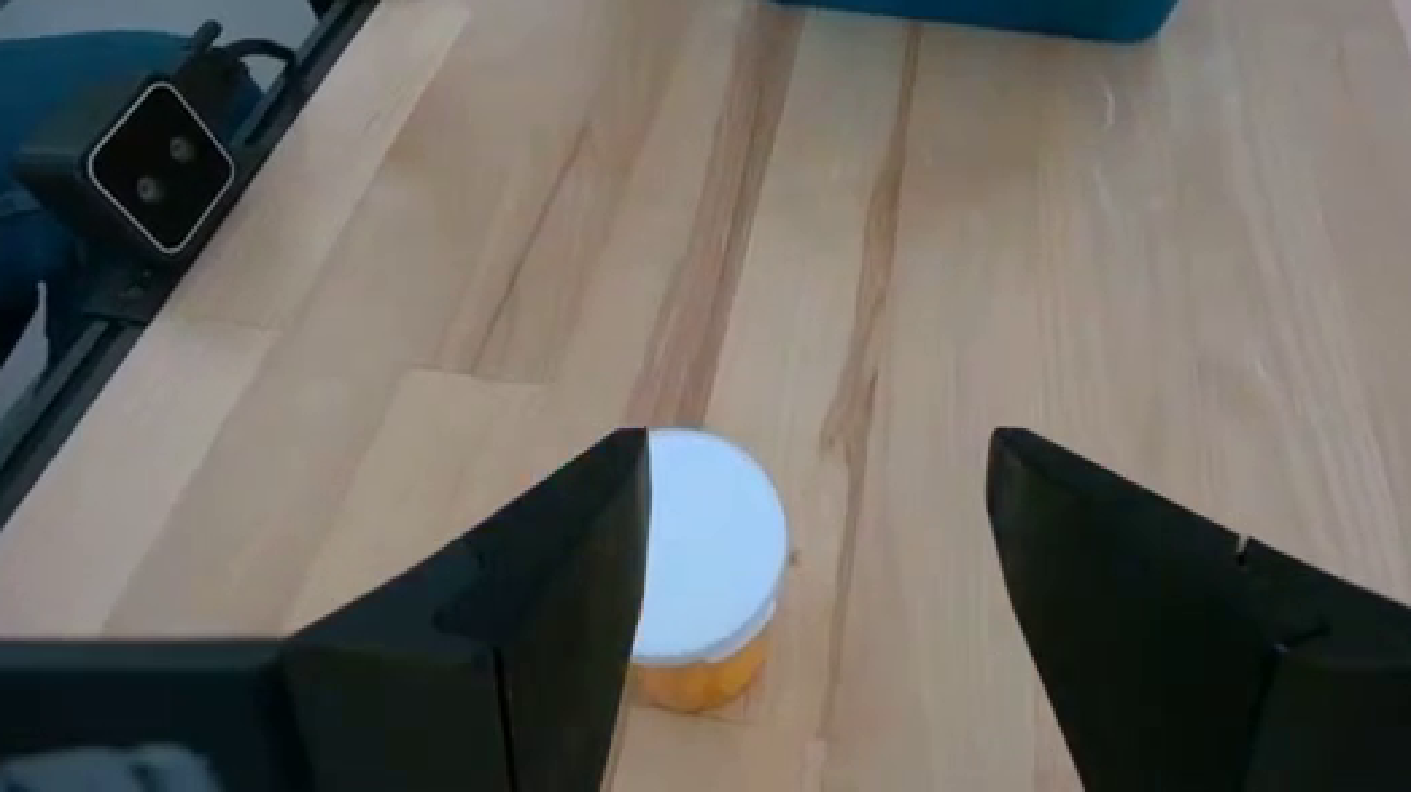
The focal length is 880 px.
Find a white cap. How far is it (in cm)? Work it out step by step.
Position in the image: (720, 534)
Endpoints: (705, 662), (723, 439)
Size in pixels = √((723 - 705)² + (662 - 439)²) = 224 px
Physical size ≈ 4.2 cm
Depth = focal length · physical size / size in pixels = 880 · 4.2 / 224 = 16.5 cm
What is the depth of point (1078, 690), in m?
0.08
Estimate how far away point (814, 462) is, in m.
0.24
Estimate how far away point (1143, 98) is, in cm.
32.4
